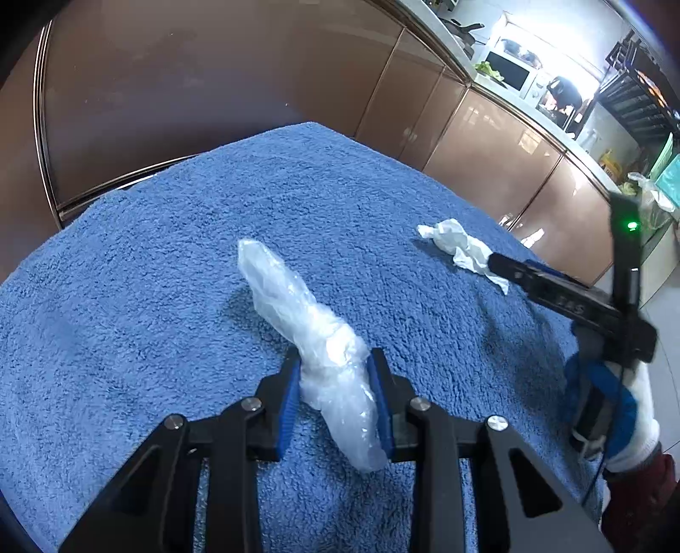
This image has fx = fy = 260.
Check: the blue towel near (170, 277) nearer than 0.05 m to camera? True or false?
False.
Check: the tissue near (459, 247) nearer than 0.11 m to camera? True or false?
False.
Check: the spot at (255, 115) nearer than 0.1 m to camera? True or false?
False.
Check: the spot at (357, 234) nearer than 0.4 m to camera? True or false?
True.
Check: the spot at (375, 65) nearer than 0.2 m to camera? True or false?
False.
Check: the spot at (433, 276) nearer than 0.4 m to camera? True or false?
True.
